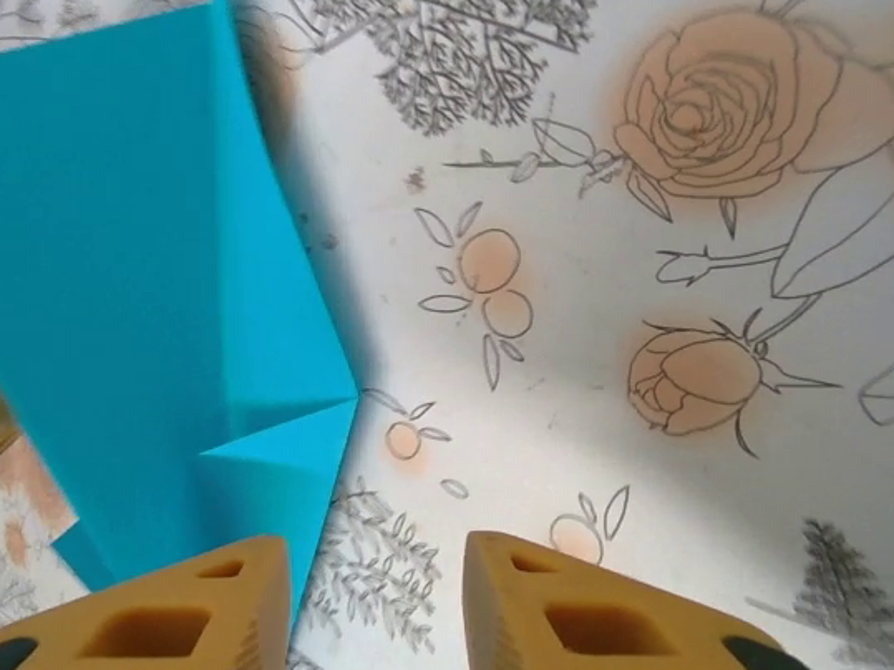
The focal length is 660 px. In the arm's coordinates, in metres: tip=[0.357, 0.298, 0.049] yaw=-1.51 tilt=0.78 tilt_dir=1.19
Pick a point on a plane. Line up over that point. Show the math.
Plane: at (90, 231)
Where the gripper would land: (511, 489)
Offset right in the image ≈ -0.076 m
Offset up in the image ≈ 0.048 m
Image right, in the arm's axes = (cos(yaw), sin(yaw)) = (cos(-1.51), sin(-1.51)) = (0.061, -0.998)
Image up, in the arm's axes = (-sin(yaw), cos(yaw)) = (0.998, 0.061)
Move = offset right × image right + offset up × image up = -0.076 × (0.061, -0.998) + 0.048 × (0.998, 0.061) = (0.043, 0.079) m
New position = tip + move = (0.357, 0.298) + (0.043, 0.079) = (0.400, 0.377) m
Length of the move = √(0.043² + 0.079²) = 0.090 m
Already lined up (within 0.02 m)? 0.090 ≥ 0.02, so no
